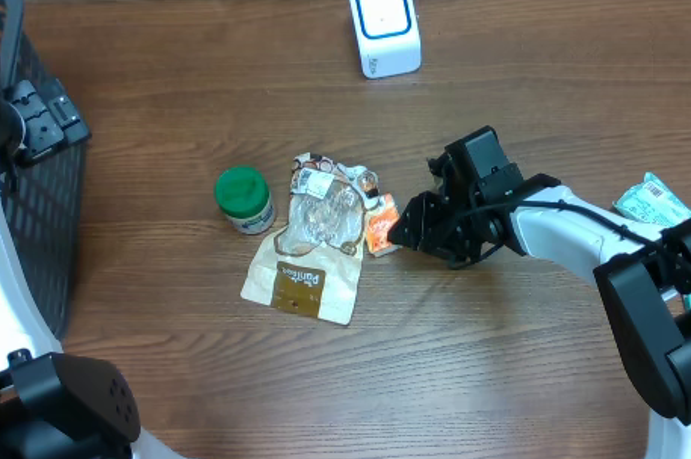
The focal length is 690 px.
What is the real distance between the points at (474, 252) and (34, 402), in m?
0.562
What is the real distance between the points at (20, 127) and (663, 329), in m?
0.555
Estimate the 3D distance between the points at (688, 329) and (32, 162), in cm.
58.8
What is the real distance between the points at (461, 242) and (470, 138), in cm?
14.0
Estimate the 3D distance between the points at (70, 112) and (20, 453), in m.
0.343
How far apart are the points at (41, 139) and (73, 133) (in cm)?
3.3
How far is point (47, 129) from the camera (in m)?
0.639
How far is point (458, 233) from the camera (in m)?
0.819
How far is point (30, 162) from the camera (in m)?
0.640
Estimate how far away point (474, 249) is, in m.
0.875
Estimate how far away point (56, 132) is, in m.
0.641
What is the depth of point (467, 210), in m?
0.804
